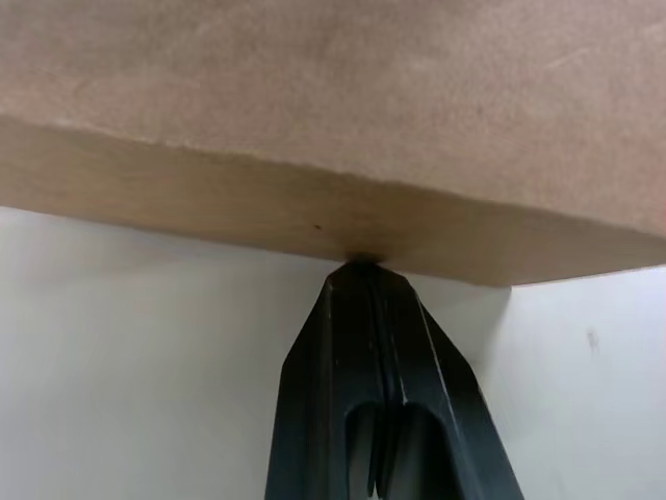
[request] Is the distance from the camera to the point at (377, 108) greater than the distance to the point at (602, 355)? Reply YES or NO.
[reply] NO
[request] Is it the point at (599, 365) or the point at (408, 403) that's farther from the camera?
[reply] the point at (599, 365)
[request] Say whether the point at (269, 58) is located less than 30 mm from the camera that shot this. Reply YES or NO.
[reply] NO
